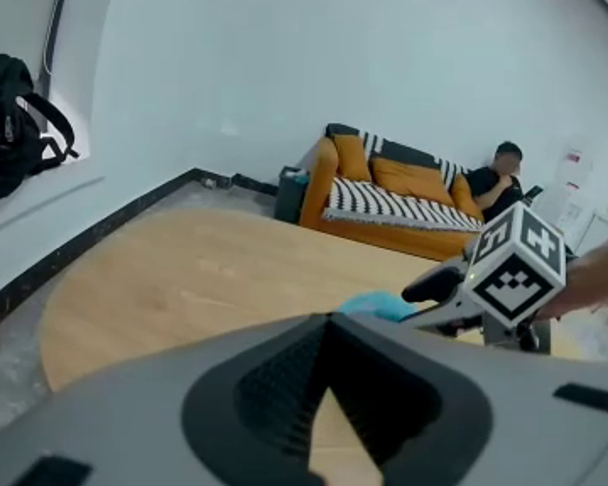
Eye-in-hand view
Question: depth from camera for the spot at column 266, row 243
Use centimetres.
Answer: Approx. 50.8 centimetres

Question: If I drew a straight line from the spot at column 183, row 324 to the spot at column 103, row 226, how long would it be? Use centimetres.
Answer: Approx. 95.9 centimetres

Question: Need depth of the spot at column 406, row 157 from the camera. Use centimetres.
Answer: Approx. 156.6 centimetres

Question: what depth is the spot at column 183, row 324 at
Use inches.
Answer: Approx. 11.9 inches

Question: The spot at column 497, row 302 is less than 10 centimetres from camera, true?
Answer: No

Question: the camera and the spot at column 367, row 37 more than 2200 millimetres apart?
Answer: No

